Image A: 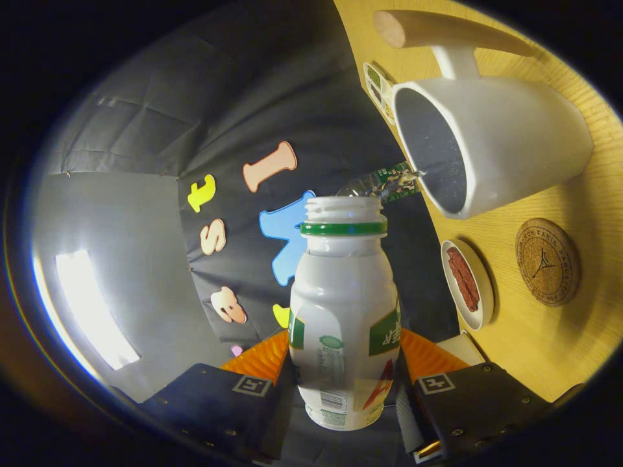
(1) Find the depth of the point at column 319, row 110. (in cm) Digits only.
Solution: 77.8
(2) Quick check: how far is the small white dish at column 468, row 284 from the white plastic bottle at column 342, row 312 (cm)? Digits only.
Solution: 28.2
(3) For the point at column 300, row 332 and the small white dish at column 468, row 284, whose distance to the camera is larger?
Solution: small white dish at column 468, row 284
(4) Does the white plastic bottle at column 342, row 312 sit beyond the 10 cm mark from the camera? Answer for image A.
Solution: no
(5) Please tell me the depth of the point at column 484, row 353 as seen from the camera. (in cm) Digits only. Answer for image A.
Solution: 24.2
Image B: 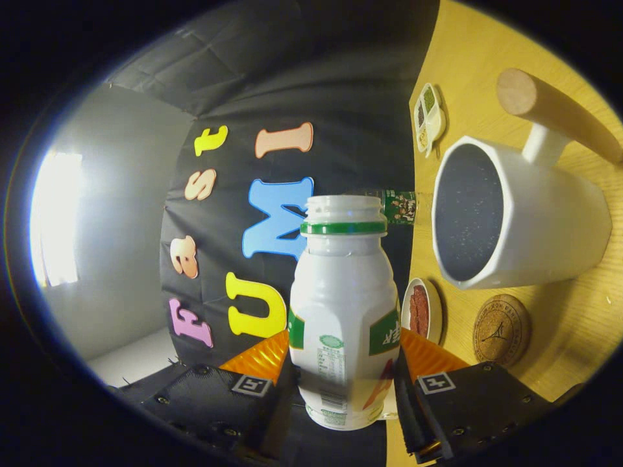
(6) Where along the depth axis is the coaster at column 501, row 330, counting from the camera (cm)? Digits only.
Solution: 9.6
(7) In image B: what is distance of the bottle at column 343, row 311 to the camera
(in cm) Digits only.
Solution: 7.7
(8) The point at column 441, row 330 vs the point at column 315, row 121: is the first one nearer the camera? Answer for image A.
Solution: yes
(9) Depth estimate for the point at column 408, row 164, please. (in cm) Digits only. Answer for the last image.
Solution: 69.9
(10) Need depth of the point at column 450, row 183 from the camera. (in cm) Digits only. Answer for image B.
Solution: 10.0
